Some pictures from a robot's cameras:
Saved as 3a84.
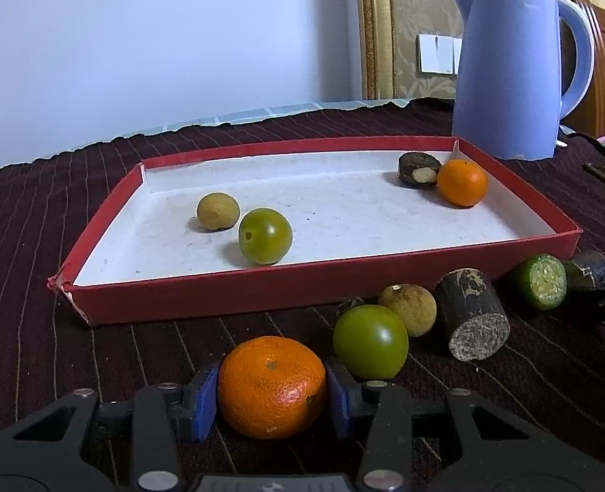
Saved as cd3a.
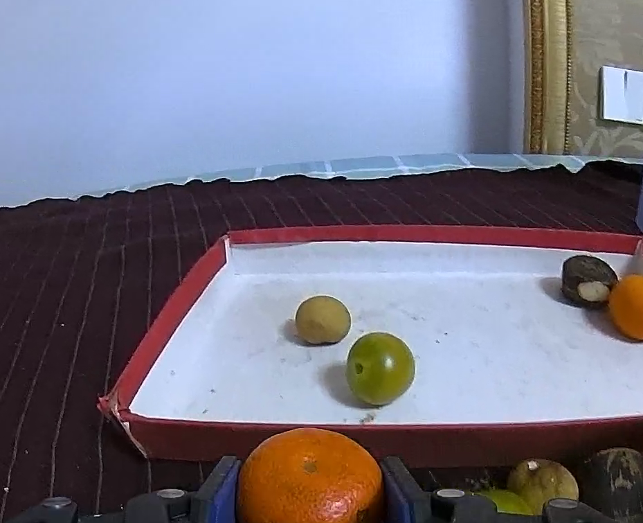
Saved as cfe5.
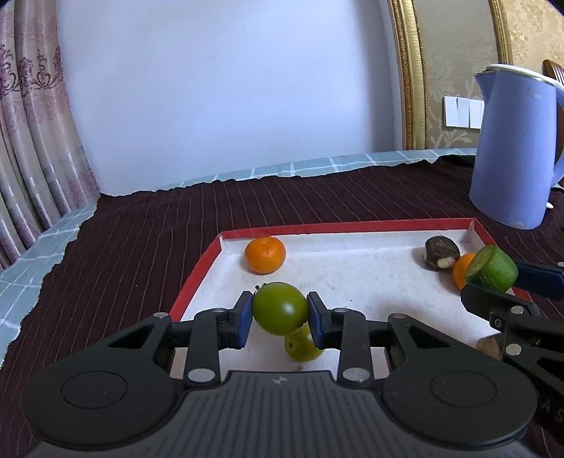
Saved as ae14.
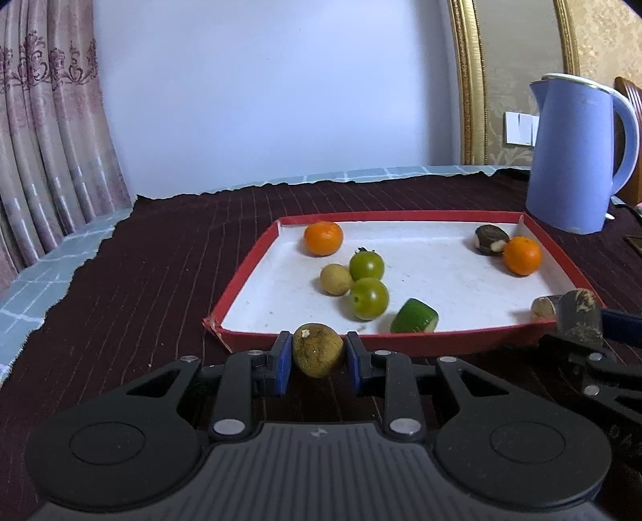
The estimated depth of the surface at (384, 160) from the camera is 86 cm.
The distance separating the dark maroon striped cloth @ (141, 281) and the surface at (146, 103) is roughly 85 cm.
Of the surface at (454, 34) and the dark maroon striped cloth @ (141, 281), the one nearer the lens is the dark maroon striped cloth @ (141, 281).
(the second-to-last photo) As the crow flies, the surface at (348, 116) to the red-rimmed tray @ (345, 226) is 59 cm.
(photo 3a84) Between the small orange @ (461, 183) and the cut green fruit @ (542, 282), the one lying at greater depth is the small orange.
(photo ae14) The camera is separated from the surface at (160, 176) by 98 cm.
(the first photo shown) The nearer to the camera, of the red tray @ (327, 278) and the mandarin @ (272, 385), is the mandarin.
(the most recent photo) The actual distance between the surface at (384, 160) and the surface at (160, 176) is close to 80 cm.
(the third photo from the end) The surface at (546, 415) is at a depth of 23 cm.
